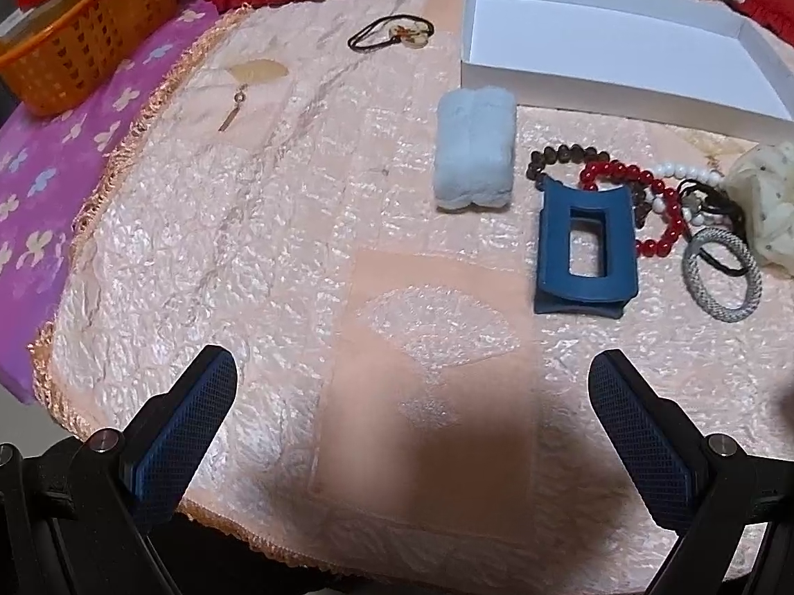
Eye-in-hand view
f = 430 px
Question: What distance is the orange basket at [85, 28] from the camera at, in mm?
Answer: About 346 millimetres from the camera.

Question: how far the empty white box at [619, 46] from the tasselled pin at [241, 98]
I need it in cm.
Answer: Roughly 35 centimetres.

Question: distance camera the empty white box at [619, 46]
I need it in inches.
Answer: The depth is 13 inches.

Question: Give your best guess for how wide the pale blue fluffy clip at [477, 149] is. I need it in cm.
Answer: roughly 4 centimetres

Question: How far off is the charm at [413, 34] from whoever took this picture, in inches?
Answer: That's 14 inches.

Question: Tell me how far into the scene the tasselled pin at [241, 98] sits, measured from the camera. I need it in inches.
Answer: That's 13 inches.

